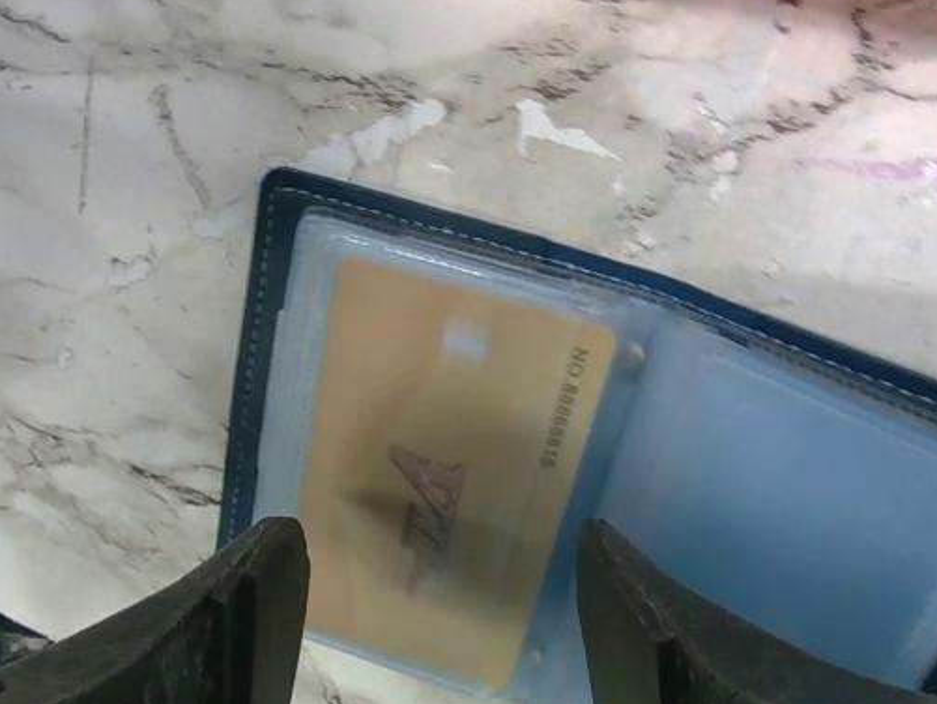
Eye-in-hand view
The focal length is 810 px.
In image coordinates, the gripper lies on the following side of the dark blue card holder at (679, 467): left.
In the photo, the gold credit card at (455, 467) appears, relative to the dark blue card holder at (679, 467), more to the left.
